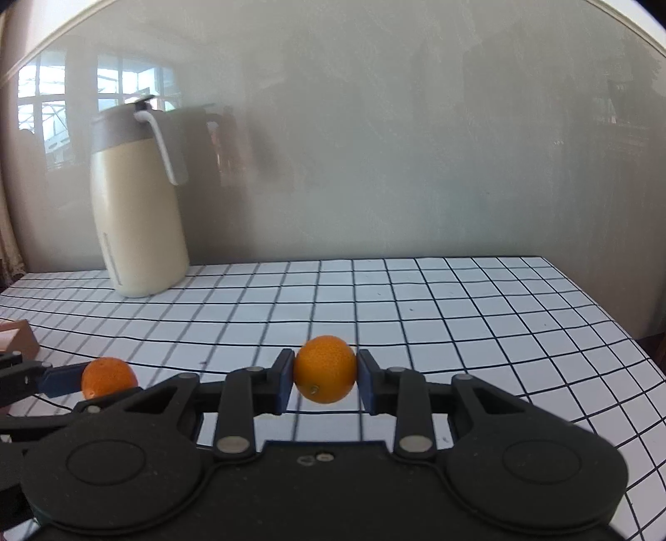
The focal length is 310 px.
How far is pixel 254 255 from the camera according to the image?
509 mm

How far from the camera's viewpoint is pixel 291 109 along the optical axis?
0.41m

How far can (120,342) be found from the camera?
29.8 cm

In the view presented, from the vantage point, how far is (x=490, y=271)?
1.316ft

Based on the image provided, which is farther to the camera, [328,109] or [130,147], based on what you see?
[328,109]

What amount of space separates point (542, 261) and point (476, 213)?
14.0 centimetres

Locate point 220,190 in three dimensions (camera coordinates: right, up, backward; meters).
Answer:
(-0.169, 0.149, -0.466)

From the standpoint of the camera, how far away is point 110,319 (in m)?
0.34

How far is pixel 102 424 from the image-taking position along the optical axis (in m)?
0.05

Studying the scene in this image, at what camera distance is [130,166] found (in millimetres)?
326

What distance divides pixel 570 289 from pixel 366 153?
1.175 ft

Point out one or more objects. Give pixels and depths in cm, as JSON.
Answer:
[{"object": "checked tablecloth", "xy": [458, 316], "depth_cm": 31.3}]

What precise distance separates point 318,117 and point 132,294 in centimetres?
37.4

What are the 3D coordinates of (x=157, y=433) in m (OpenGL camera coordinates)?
(-0.036, -0.033, -0.054)

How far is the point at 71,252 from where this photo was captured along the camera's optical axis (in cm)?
52.9

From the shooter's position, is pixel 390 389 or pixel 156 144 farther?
pixel 156 144

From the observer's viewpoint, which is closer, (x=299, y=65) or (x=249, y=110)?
(x=299, y=65)

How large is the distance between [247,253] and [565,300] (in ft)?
1.59
